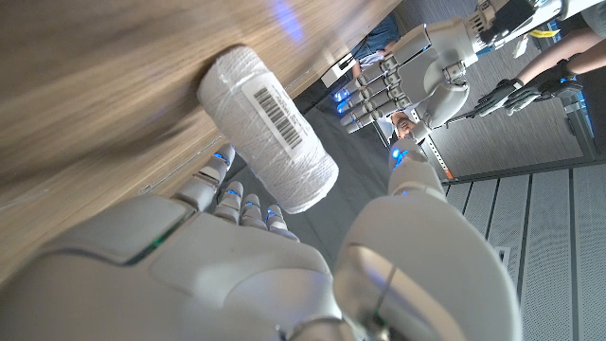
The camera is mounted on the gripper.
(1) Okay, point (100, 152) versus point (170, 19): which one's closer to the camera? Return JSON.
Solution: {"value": "point (170, 19)"}
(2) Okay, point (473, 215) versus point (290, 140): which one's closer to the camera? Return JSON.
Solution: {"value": "point (290, 140)"}
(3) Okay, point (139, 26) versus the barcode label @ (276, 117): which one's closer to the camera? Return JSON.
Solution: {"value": "point (139, 26)"}
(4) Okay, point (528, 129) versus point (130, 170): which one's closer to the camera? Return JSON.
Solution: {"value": "point (130, 170)"}
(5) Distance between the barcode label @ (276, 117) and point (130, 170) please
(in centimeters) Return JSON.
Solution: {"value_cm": 13.4}
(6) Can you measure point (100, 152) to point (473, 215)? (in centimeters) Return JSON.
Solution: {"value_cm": 219.6}
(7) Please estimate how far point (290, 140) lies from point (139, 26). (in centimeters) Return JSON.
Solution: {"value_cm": 7.9}
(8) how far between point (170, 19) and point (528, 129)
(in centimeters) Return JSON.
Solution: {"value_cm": 215.2}
